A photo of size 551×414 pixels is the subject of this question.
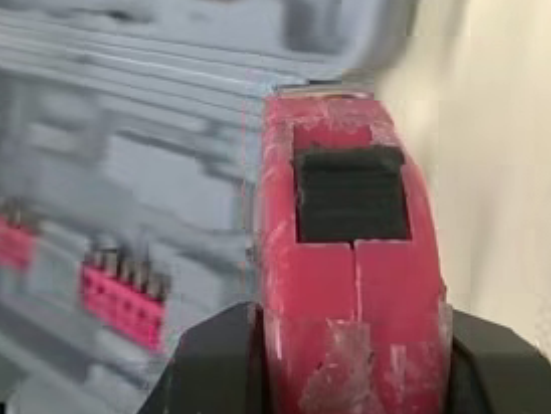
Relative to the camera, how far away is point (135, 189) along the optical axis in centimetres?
25.4

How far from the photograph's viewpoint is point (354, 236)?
0.07m

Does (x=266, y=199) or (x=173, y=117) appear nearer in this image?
(x=266, y=199)

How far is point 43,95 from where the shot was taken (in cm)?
30.0

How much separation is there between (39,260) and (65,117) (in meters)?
0.05

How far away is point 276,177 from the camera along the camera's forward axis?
0.09 meters

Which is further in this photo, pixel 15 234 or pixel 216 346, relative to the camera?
pixel 15 234

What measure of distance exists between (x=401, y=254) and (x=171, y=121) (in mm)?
175

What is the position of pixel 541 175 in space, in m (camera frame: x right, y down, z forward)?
(0.061, -0.007, 0.180)

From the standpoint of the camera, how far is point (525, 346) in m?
0.07

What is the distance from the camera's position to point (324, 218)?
0.08 meters

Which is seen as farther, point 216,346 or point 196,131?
point 196,131

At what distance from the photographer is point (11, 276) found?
0.33m

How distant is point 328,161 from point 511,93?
0.383 feet

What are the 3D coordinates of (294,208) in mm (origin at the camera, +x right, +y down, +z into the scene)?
(2, 0, 79)

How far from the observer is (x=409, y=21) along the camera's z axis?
20.0 centimetres

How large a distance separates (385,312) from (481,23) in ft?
0.43
